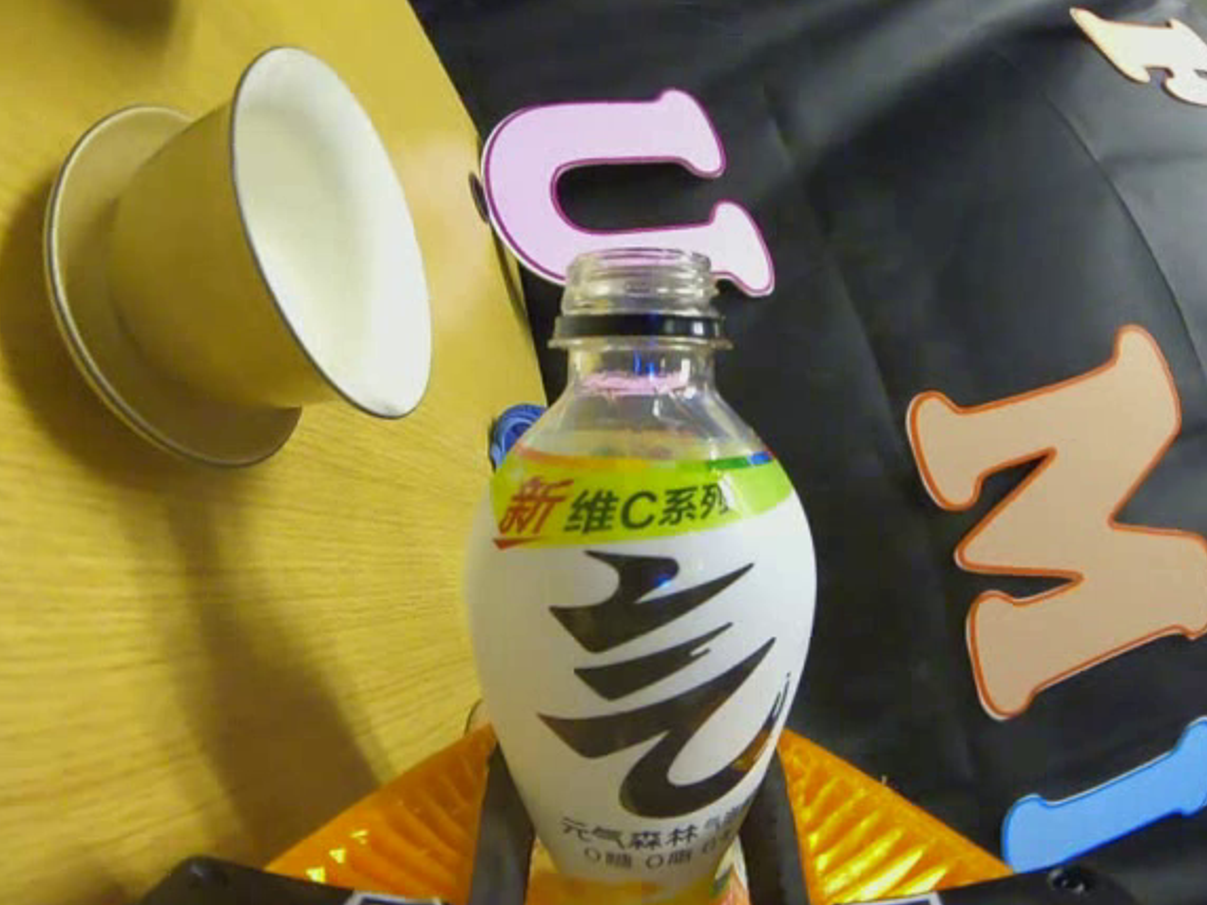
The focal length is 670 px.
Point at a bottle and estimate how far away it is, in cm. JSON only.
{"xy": [636, 562], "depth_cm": 8.0}
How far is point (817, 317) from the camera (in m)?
0.63
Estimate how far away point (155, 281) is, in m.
0.07
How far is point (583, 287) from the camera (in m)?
0.10
